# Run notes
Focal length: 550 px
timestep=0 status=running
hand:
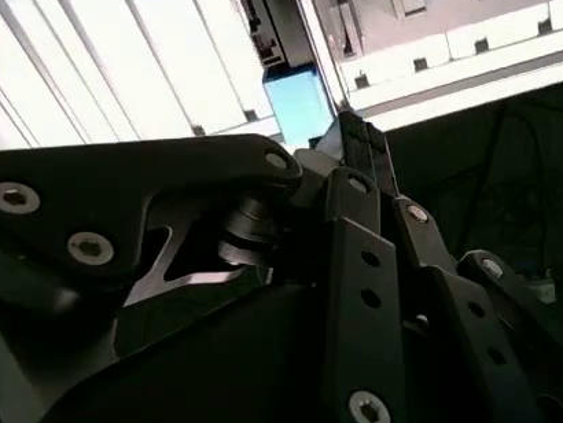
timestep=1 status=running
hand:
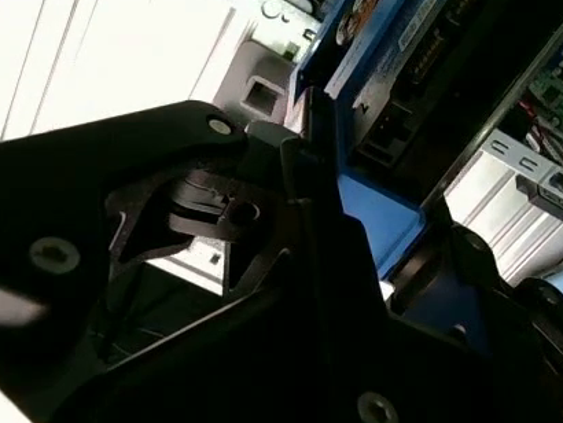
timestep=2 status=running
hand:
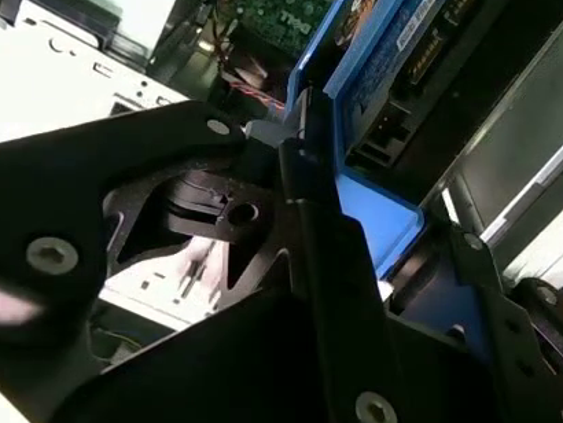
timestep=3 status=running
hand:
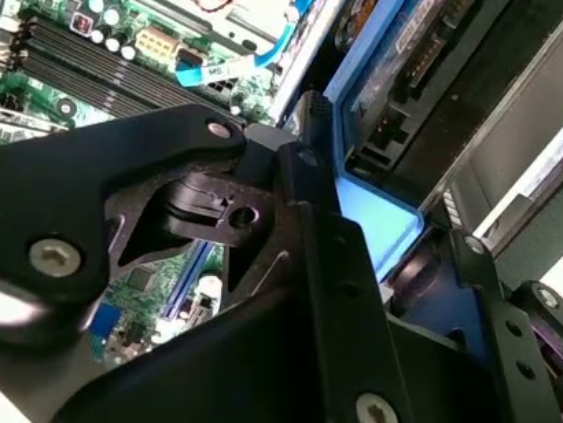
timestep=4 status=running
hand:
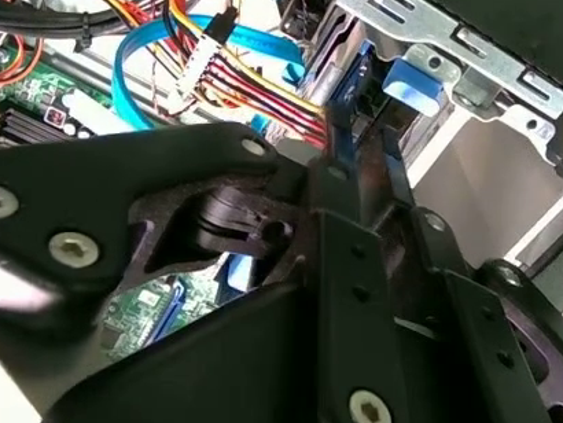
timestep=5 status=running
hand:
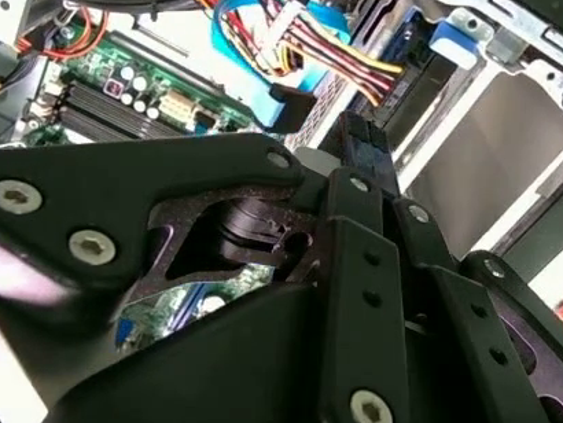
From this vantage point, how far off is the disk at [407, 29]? 19.3cm
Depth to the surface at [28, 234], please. 7.0cm
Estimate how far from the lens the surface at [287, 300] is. 8.8cm
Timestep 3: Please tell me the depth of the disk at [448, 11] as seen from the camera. 12.3cm
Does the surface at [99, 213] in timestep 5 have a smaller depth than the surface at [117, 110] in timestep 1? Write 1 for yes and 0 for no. 1
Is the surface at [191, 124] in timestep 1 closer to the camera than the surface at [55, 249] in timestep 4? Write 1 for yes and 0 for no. 0
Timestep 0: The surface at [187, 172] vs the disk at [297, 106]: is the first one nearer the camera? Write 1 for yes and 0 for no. 1
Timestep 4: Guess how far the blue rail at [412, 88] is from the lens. 14.8cm
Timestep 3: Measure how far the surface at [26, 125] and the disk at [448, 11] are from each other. 27.8cm
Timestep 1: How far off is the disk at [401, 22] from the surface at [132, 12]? 37.5cm
